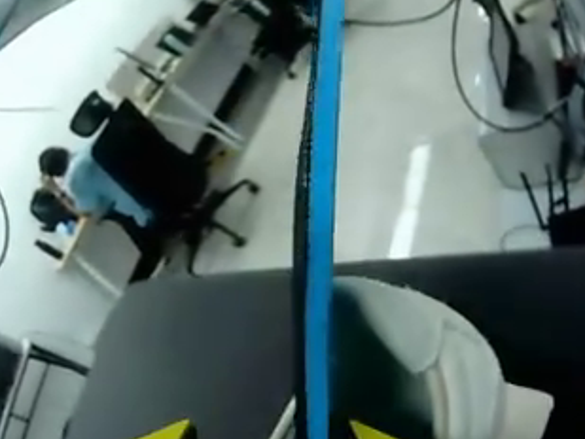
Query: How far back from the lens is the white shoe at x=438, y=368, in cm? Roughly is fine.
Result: About 12 centimetres
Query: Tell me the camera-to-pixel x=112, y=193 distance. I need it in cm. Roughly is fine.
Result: About 199 centimetres
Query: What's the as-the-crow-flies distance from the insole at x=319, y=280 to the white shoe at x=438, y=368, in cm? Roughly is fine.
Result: About 6 centimetres
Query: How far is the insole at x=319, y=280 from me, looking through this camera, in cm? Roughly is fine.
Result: About 9 centimetres
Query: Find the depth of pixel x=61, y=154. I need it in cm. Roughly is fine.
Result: About 198 centimetres
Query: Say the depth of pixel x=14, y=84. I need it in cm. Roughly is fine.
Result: About 248 centimetres
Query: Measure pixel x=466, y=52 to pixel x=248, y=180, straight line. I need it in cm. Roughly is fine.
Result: About 138 centimetres
